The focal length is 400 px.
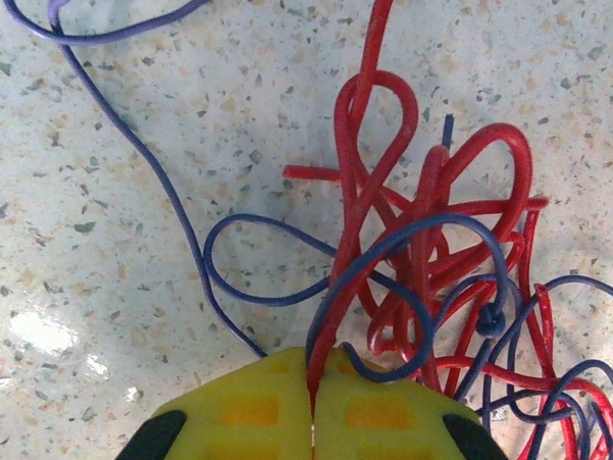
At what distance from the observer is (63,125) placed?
0.086 meters

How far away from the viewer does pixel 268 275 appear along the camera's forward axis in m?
0.098

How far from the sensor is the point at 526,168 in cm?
7.8

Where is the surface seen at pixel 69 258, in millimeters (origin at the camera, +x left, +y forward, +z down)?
(54, 90, 7)

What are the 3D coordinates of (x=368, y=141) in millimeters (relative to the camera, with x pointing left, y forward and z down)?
(-15, 97, -22)

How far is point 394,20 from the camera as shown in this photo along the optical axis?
94mm

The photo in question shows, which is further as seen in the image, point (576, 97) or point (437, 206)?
point (576, 97)

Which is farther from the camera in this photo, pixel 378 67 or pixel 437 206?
pixel 378 67

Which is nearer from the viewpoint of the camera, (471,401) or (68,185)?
(68,185)

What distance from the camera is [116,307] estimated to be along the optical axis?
0.306ft

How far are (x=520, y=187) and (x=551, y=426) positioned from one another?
0.277 ft

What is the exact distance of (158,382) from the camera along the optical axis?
9.7 centimetres

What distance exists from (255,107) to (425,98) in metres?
0.042

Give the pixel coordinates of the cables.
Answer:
[418,277]

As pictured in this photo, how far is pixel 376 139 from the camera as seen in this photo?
9.8 centimetres

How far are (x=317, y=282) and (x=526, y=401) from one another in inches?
2.98

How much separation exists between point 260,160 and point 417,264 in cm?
4.5

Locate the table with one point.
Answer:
[104,236]

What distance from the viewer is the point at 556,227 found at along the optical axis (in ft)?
0.359
